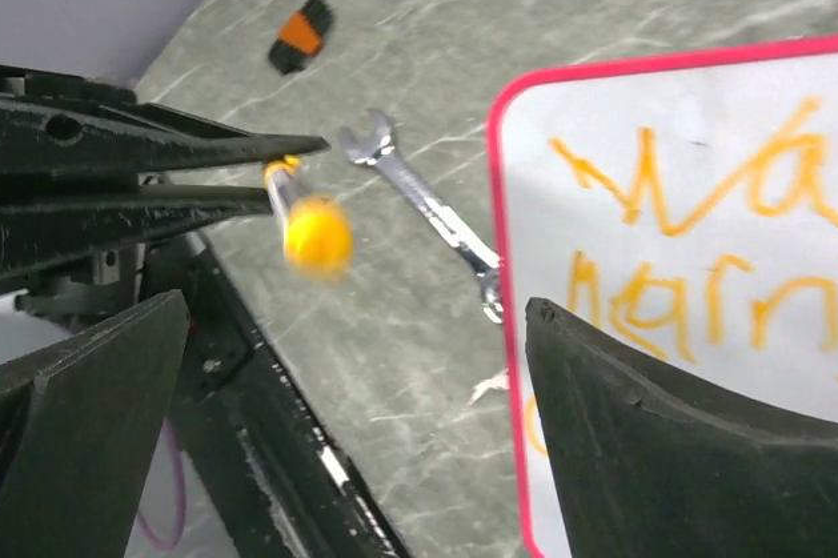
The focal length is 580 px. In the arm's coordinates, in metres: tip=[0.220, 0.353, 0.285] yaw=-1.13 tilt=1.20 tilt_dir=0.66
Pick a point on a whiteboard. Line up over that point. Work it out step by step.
Whiteboard: pixel (710, 175)
Going straight down, the gripper lands at: (567, 362)
Offset right in the picture ≈ 0.091 m
Offset up in the picture ≈ 0.061 m
Picture right, in the arm's axes = (cos(yaw), sin(yaw)) = (cos(-1.13), sin(-1.13)) = (0.427, -0.904)
Picture up, in the arm's axes = (-sin(yaw), cos(yaw)) = (0.904, 0.427)
Move = offset right × picture right + offset up × picture up = 0.091 × (0.427, -0.904) + 0.061 × (0.904, 0.427) = (0.094, -0.056) m
New position = tip + move = (0.220, 0.353) + (0.094, -0.056) = (0.314, 0.297) m
Length of the move = √(0.094² + (-0.056)²) = 0.109 m
Lined up already (within 0.02 m)? 0.109 ≥ 0.02, so no
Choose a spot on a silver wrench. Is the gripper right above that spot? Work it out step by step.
Silver wrench: pixel (369, 152)
Going straight down, the gripper lands at: (567, 362)
Offset right in the picture ≈ -0.140 m
Offset up in the picture ≈ 0.172 m
Picture right, in the arm's axes = (cos(yaw), sin(yaw)) = (cos(-1.13), sin(-1.13)) = (0.427, -0.904)
Picture up, in the arm's axes = (-sin(yaw), cos(yaw)) = (0.904, 0.427)
Move = offset right × picture right + offset up × picture up = -0.140 × (0.427, -0.904) + 0.172 × (0.904, 0.427) = (0.096, 0.200) m
New position = tip + move = (0.220, 0.353) + (0.096, 0.200) = (0.316, 0.553) m
Length of the move = √(0.096² + 0.200²) = 0.222 m
Lined up (within 0.02 m)? 0.222 ≥ 0.02, so no
